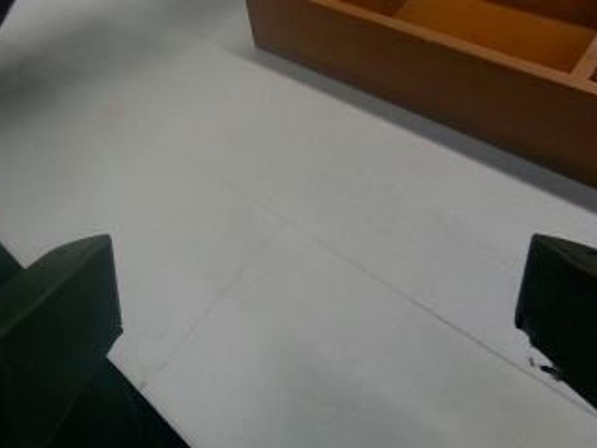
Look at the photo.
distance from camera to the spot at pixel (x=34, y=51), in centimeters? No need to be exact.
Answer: 32 centimeters
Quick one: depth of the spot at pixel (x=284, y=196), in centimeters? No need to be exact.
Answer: 23 centimeters
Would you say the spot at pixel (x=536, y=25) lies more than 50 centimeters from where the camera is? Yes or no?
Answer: no
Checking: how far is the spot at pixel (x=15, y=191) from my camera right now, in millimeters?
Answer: 252 millimeters
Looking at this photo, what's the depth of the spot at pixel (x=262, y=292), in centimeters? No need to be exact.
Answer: 20 centimeters
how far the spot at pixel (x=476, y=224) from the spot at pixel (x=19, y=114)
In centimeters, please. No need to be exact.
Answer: 32 centimeters
